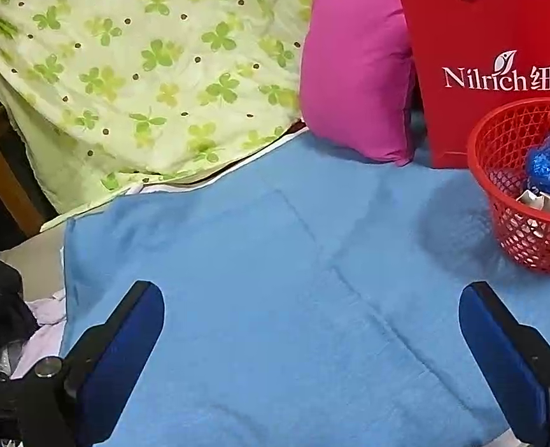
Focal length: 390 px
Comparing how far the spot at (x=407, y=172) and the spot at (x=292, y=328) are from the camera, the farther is the spot at (x=407, y=172).
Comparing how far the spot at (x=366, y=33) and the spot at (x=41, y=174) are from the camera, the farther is the spot at (x=41, y=174).
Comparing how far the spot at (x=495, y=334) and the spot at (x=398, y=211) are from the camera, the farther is the spot at (x=398, y=211).
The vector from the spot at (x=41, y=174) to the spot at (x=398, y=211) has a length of 113 cm.
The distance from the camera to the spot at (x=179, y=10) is 104 cm.
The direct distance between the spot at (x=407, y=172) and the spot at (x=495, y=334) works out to 62 cm.
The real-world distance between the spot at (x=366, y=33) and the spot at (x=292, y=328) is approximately 53 cm.
